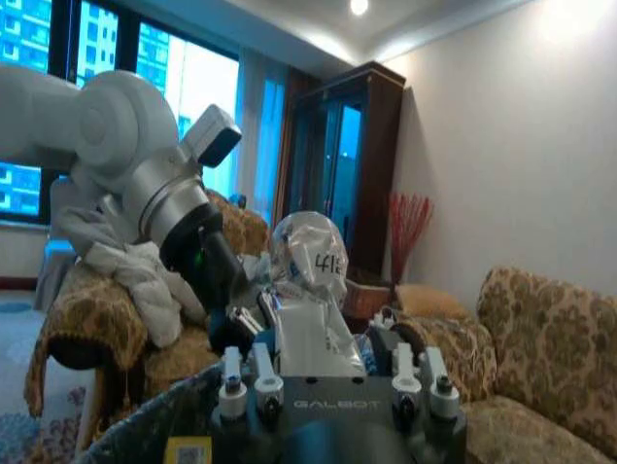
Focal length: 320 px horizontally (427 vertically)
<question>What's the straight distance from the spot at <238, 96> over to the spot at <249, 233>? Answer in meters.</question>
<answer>~2.27 m</answer>
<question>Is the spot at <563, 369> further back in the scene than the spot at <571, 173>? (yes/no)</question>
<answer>no</answer>
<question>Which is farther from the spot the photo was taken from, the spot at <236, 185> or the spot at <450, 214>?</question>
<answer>the spot at <236, 185></answer>
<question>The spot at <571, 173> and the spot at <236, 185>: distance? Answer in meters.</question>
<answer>~3.36 m</answer>
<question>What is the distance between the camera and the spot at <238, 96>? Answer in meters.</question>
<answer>~4.02 m</answer>
